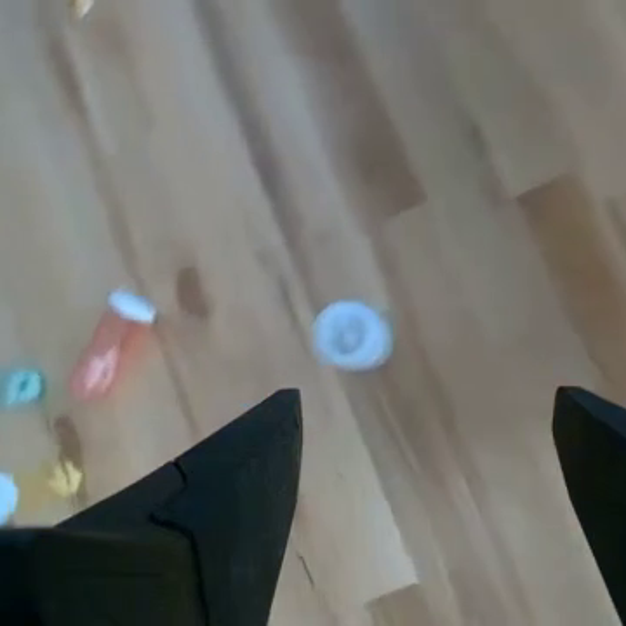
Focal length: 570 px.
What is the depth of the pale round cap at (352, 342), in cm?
26.8
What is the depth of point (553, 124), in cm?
32.6
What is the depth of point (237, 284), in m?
0.34
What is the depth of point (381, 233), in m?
0.33
